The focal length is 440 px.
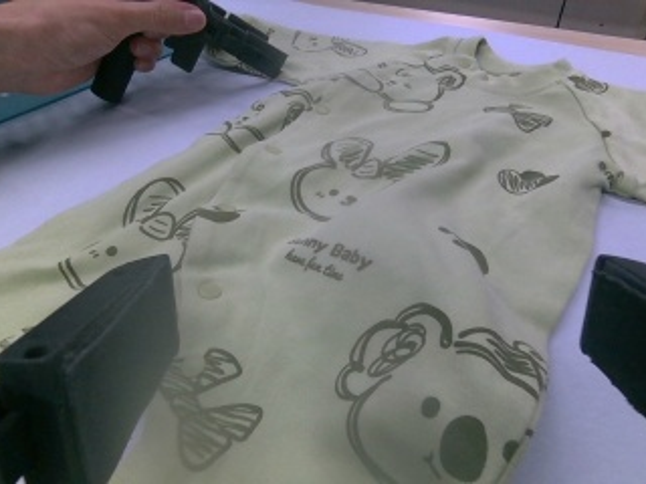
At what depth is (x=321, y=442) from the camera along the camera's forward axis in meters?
0.14

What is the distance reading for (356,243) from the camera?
18.5cm

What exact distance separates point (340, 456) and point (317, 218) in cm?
12.0

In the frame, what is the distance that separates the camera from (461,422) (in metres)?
0.12

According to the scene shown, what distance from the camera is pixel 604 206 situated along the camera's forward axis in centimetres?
21.9

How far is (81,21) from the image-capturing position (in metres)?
0.30

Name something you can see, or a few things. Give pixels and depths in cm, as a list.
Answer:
- leg (396, 402): 13.3 cm

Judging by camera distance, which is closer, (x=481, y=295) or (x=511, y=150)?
(x=481, y=295)

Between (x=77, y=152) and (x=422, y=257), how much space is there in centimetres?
26.4

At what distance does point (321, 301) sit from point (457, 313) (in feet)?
0.19

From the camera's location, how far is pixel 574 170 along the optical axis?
0.753 ft

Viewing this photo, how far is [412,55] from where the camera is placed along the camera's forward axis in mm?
371

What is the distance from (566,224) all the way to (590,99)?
132 millimetres

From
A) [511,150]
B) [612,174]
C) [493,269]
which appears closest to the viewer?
[493,269]

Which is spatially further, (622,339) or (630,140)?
(630,140)

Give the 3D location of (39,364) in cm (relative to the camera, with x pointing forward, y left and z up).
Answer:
(5.4, 3.5, -1.5)

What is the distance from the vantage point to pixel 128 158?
0.30 metres

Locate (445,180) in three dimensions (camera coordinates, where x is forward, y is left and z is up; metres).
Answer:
(0.233, -0.066, 0.033)
